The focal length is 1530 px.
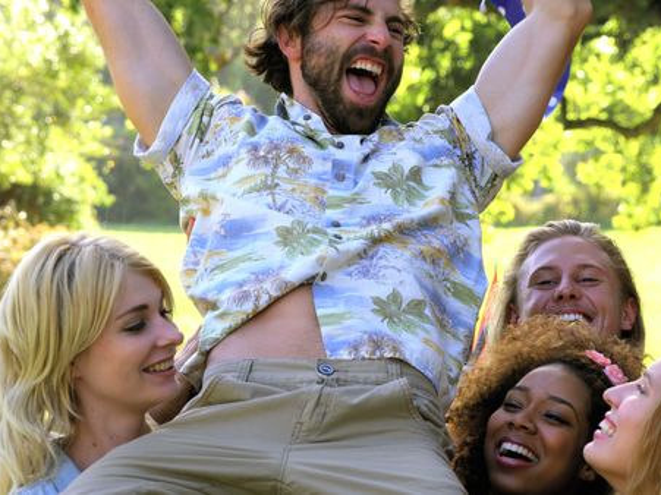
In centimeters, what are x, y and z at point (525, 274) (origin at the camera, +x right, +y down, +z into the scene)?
(58, 8, 459)

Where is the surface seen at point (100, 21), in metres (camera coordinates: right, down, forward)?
(-0.58, -0.57, 3.86)

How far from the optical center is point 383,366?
3403 millimetres

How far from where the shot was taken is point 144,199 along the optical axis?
28.6 meters

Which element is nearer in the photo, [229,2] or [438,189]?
[438,189]

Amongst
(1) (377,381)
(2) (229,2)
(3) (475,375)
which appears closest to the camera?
(1) (377,381)

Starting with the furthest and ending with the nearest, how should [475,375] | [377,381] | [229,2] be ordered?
[229,2]
[475,375]
[377,381]

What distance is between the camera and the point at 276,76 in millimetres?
4193

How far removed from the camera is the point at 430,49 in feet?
31.4

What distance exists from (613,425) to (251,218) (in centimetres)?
96

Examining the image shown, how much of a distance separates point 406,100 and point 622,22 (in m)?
1.57

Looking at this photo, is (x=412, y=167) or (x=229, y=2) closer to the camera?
(x=412, y=167)

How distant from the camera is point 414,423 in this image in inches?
132

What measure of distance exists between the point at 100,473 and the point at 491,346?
58.2 inches

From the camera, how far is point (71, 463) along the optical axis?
342 cm

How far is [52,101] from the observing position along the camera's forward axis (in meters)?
21.0

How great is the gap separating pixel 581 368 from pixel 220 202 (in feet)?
3.22

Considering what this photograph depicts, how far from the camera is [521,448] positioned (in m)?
3.64

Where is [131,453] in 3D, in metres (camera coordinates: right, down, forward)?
(-0.41, 0.43, 3.18)

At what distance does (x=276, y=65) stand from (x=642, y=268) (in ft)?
66.9

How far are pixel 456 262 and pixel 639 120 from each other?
831 cm

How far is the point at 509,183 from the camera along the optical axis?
11111mm
